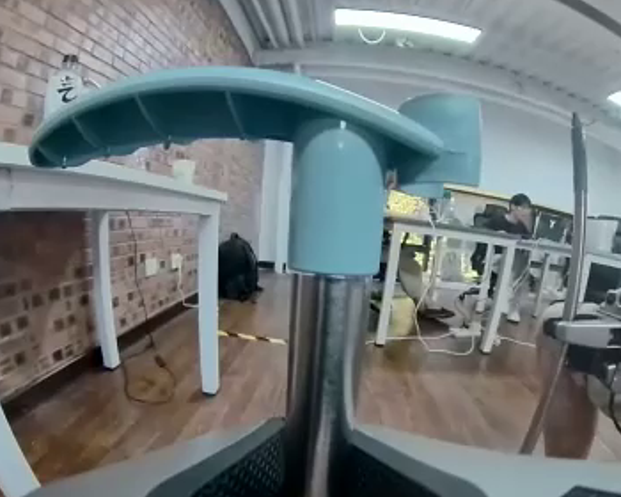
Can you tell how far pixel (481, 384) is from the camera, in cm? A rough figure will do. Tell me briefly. Pixel (481, 384) has a depth from the camera of 113 centimetres.
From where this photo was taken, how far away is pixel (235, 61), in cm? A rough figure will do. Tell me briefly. Pixel (235, 61) is at a depth of 237 centimetres.
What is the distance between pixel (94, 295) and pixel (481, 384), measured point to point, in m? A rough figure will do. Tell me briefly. Measured in 3D, the distance from pixel (94, 295) to pixel (481, 384) is 1.89 metres.
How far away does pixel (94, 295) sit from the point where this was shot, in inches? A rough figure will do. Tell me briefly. Pixel (94, 295) appears at a camera distance of 37 inches.
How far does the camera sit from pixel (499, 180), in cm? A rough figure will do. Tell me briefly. The range from the camera to pixel (499, 180) is 352 centimetres.
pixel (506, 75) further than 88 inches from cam yes
